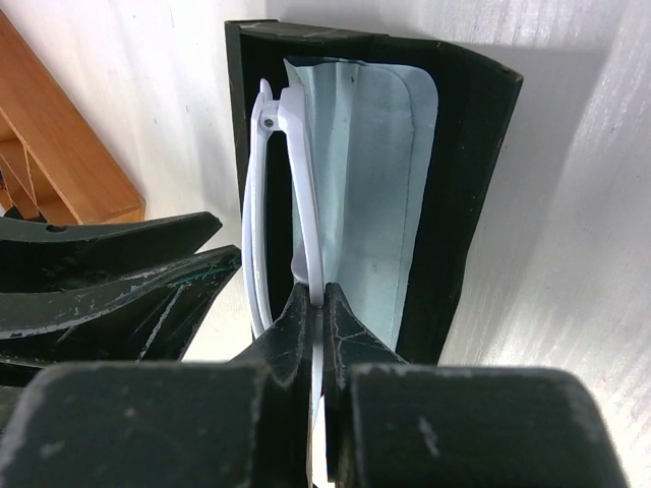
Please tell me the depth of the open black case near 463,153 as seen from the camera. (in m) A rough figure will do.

0.12 m

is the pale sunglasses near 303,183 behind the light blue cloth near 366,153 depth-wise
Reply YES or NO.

NO

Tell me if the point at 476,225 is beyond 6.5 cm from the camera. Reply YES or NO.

YES

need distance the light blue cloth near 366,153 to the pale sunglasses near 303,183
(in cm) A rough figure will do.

4 cm

